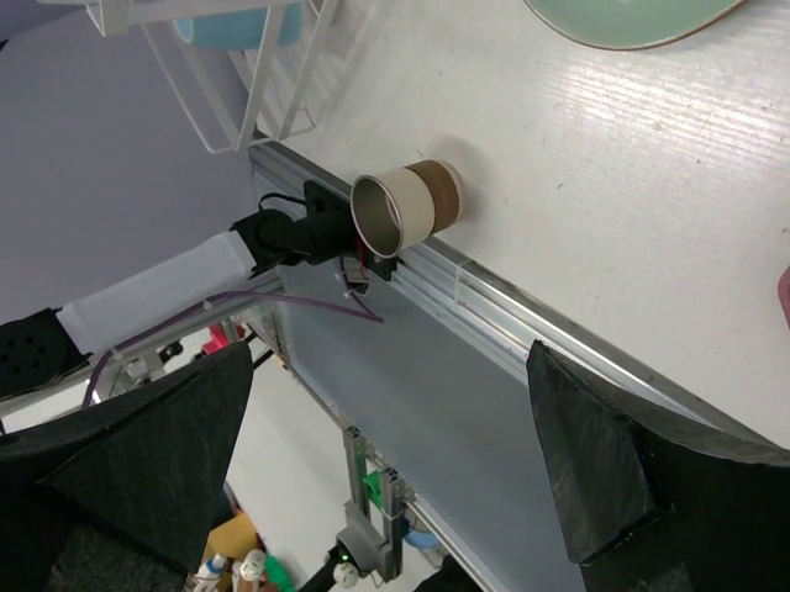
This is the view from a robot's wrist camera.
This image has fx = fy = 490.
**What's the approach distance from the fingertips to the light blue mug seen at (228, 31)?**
The light blue mug seen at (228, 31) is 390 millimetres ahead.

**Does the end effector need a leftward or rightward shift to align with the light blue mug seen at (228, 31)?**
For the light blue mug seen at (228, 31), it's left.

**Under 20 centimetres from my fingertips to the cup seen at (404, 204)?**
Nope

